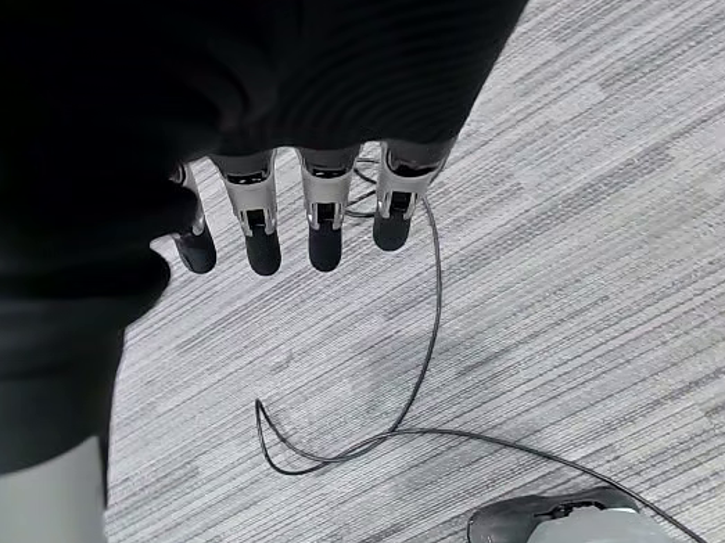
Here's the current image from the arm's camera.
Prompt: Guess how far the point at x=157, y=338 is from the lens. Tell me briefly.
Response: From the lens, the point at x=157, y=338 is about 80.0cm away.

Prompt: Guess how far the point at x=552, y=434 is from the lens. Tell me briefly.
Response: From the lens, the point at x=552, y=434 is about 58.2cm away.

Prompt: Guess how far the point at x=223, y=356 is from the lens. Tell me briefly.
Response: From the lens, the point at x=223, y=356 is about 74.5cm away.

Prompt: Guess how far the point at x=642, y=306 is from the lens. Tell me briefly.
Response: From the lens, the point at x=642, y=306 is about 59.0cm away.

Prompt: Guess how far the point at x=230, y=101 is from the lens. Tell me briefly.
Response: From the lens, the point at x=230, y=101 is about 5.5cm away.

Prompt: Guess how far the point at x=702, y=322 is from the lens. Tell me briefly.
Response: From the lens, the point at x=702, y=322 is about 57.0cm away.

